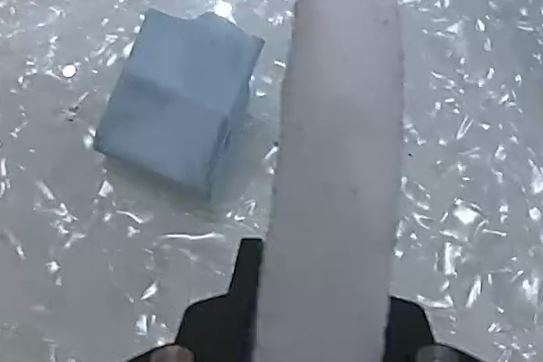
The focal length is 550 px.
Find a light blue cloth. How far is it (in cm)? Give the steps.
Position in the image: (176, 105)
Edge pixels: (150, 171), (215, 15)
Apparent size = sqrt((215 - 150)**2 + (171 - 15)**2) = 169 px
True size ~ 7.2 cm
Distance = focal length * true size / apparent size = 550 * 7.2 / 169 = 23.4 cm
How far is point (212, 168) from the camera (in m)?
0.217
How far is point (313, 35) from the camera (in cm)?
8.5
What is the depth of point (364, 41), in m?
0.085
